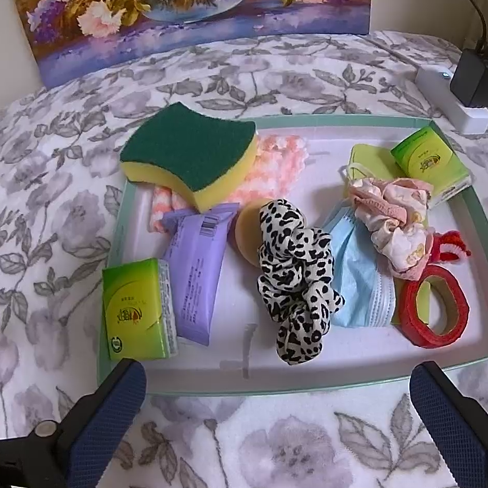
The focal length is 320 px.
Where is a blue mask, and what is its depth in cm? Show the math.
Position in the image: (355, 276)
Endpoints: (354, 215), (365, 326)
Apparent size = √((365 - 354)² + (326 - 215)²) = 112 px
Actual size ≈ 7.4 cm
Depth = focal length × actual size / apparent size = 320 × 7.4 / 112 = 21.1 cm
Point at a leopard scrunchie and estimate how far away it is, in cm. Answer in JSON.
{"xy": [298, 276], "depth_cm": 18.2}
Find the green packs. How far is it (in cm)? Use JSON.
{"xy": [135, 305], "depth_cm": 18.4}
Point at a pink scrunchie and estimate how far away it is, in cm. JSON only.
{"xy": [394, 214], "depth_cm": 18.5}
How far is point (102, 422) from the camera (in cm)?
7.3
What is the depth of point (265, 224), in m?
0.18
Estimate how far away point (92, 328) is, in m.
0.22
